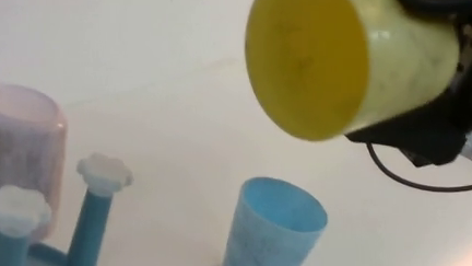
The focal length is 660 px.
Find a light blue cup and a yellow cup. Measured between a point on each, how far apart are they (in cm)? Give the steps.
Light blue cup: at (281, 230), depth ≈ 54.1 cm
Yellow cup: at (339, 59), depth ≈ 28.7 cm
Offset across the image ≈ 9.1 cm
Depth offset = 54.1 − 28.7 = 25.4 cm
Straight-line distance = √(offset across the image² + depth offset²) = √(9.1² + 25.4²) = 27.0 cm
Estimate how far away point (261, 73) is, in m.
0.316
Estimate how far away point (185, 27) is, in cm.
91.3
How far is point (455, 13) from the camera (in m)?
0.305
